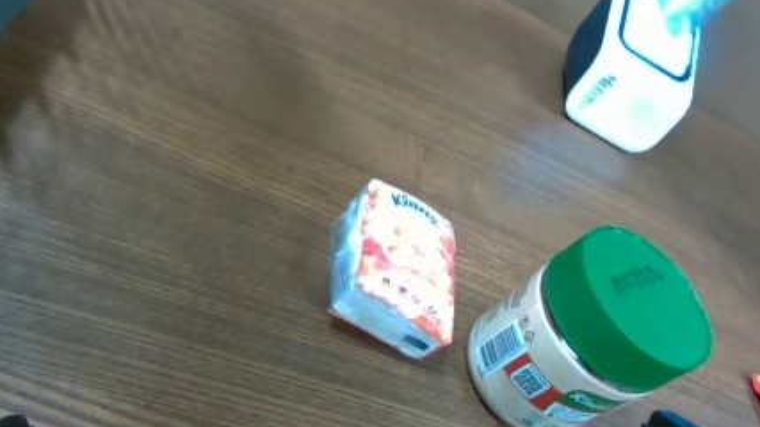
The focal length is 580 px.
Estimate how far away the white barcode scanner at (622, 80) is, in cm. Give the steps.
Actual size ≈ 10.5 cm
Endpoints: (584, 127), (667, 27)
Size in pixels = sqrt((667 - 584)^2 + (127 - 27)^2) = 130 px
Depth = focal length * actual size / size in pixels = 580 * 10.5 / 130 = 46.8 cm
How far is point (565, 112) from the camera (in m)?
0.48
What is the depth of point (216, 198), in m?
0.28
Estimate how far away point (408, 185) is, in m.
0.34
